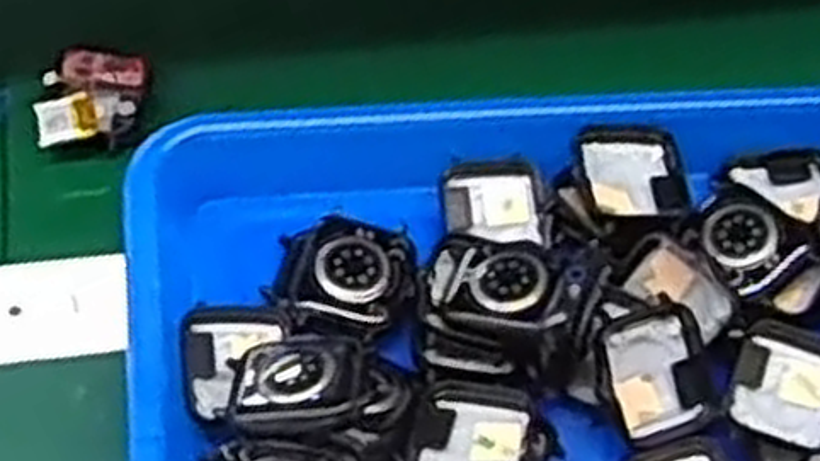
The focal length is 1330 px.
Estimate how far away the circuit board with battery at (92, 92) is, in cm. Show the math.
Opposite edges: (35, 101), (146, 101)
True span: about 4.1 cm
Span in pixels = 146 - 35 = 111 px
Depth = focal length * true span / span in pixels = 1330 * 4.1 / 111 = 49.1 cm
